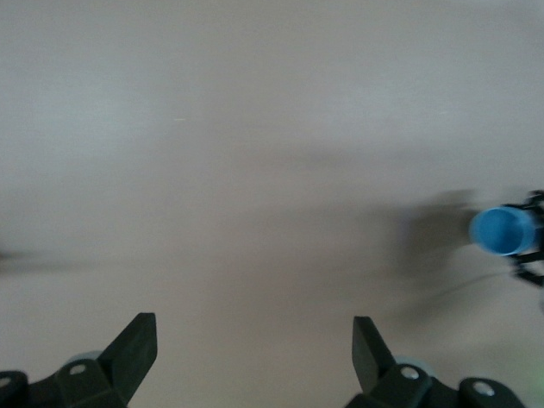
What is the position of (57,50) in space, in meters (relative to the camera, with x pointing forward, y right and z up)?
(0.450, -0.288, 0.206)

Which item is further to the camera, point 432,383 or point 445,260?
point 445,260

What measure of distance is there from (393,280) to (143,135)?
1.587 ft

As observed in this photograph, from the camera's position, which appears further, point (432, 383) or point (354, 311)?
point (354, 311)

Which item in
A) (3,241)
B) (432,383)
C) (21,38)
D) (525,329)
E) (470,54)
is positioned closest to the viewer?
(432,383)

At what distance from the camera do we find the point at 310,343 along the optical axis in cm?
59.3

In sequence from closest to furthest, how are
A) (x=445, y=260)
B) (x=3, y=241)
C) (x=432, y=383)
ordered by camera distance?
(x=432, y=383), (x=3, y=241), (x=445, y=260)

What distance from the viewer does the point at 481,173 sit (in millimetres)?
590

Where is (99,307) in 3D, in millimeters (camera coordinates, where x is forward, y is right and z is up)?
(522, -271, -162)

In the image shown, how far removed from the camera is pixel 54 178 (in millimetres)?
479

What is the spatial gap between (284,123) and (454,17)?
0.323m

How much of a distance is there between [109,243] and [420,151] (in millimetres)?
522

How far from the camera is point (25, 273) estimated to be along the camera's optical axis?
495 mm

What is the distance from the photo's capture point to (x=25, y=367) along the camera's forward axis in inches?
20.45

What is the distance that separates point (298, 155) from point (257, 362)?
36.6cm

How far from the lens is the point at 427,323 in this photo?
62.6 cm

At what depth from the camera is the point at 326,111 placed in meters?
0.524

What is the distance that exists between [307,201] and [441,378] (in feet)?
1.524

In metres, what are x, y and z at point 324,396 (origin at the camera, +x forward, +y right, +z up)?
(0.616, 0.098, -0.360)

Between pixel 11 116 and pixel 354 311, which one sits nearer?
pixel 11 116

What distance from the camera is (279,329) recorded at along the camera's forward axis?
0.578 m

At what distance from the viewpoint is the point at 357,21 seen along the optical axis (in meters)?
0.506

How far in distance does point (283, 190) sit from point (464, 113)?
1.110 feet
